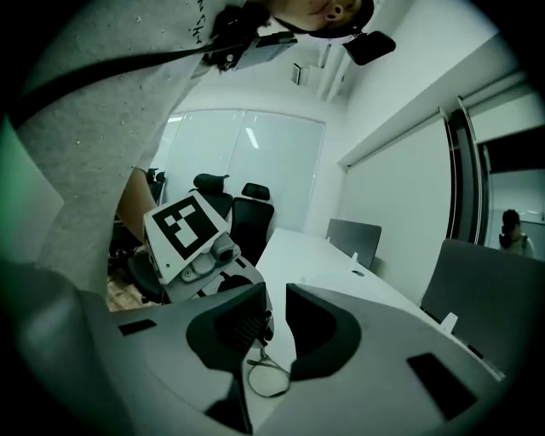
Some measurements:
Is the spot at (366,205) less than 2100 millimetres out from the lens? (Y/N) Y.
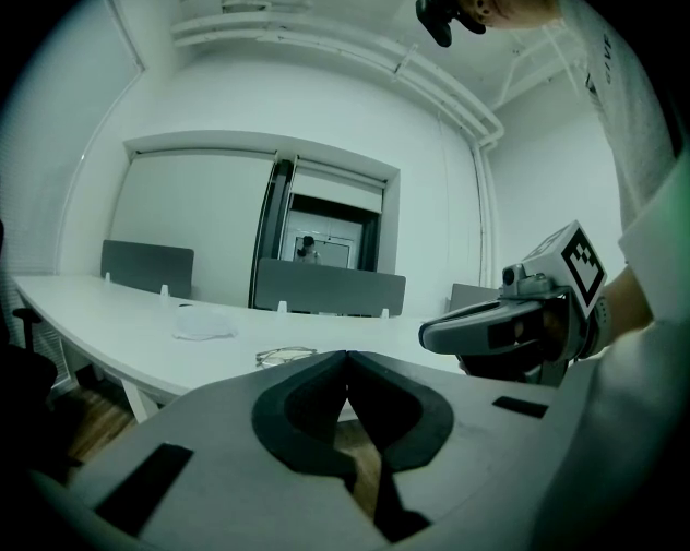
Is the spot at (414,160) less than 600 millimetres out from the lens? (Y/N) N.
